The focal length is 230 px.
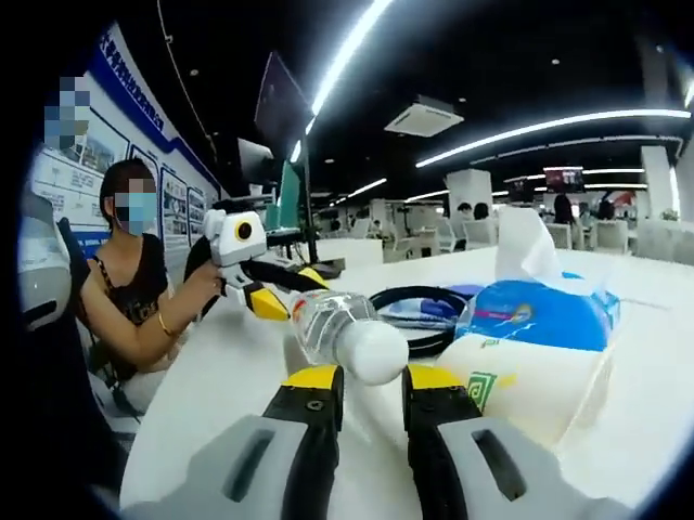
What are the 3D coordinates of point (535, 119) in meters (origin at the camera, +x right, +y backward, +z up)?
(2.791, -2.515, 2.417)

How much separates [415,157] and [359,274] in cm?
457.4

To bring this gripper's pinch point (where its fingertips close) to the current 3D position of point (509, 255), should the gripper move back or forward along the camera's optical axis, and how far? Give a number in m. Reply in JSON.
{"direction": "forward", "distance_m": 0.030}

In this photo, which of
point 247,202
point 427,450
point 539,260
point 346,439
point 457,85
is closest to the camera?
point 427,450

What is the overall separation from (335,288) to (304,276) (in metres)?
0.209

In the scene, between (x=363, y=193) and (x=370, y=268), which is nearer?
(x=370, y=268)

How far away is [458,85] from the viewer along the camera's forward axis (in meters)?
2.168

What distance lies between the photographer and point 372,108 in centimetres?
286.5

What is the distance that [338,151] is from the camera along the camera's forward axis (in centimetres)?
428.0

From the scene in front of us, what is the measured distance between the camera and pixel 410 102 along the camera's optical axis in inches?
99.74

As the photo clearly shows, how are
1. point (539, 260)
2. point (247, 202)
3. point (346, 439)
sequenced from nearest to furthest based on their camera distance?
point (346, 439) < point (539, 260) < point (247, 202)

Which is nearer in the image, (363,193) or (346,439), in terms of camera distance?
(346,439)

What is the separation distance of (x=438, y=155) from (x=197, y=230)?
4.748 m

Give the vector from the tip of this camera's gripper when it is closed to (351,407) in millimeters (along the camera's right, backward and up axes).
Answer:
(-23, -12, -47)

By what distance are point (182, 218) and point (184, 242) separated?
0.357m

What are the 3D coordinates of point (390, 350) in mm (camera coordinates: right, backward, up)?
(11, -108, -43)

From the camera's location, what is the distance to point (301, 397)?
7.8 cm

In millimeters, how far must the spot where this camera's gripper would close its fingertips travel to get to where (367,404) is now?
49

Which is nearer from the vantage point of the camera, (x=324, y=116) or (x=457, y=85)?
(x=457, y=85)

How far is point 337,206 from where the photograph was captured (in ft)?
16.768

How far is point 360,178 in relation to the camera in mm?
5016

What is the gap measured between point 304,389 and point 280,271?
0.228 meters

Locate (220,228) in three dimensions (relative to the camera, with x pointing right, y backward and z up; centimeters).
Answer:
(-19.7, -25.9, 4.8)

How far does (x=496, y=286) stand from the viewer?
0.178 metres

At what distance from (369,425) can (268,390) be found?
9.1 centimetres

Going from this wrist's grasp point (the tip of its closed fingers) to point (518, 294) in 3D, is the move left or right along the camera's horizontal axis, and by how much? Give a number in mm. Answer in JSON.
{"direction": "right", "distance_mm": 106}

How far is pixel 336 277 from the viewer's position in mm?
576
